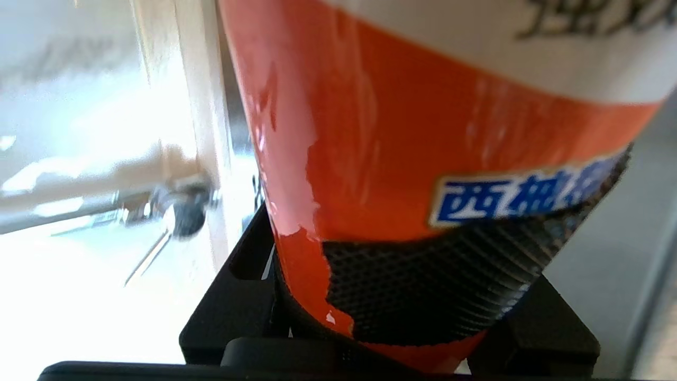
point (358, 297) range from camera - 0.066 m
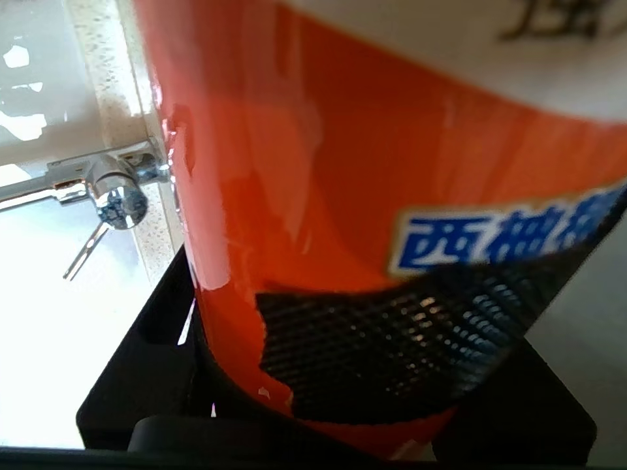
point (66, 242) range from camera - 0.486 m
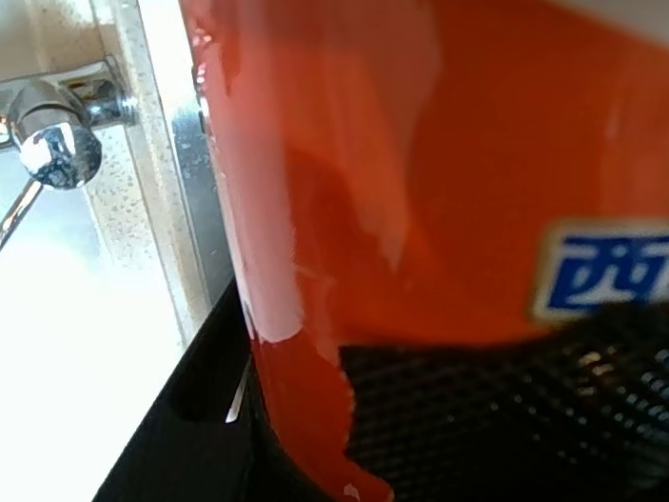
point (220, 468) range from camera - 0.078 m
